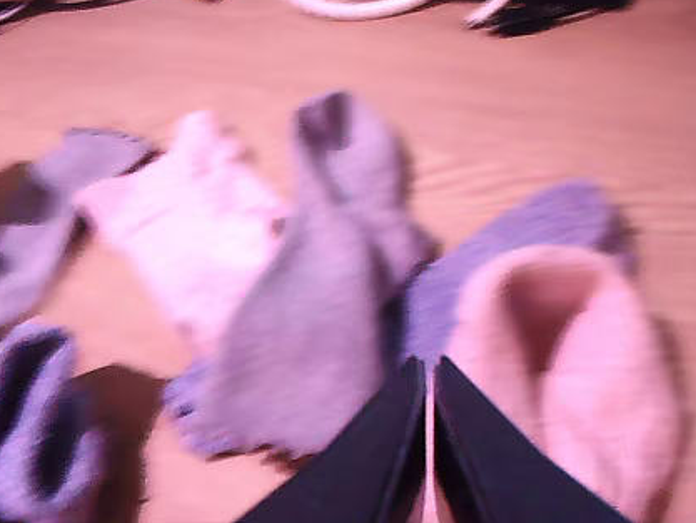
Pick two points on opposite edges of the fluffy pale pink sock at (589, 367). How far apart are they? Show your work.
Actual size ≈ 9.7 cm
Opposite edges: (488, 266), (675, 454)
Size in pixels = √((675 − 488)² + (454 − 266)²) = 265 px
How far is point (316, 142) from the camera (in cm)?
42.0
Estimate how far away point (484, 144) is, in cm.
43.5
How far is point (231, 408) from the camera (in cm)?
29.7
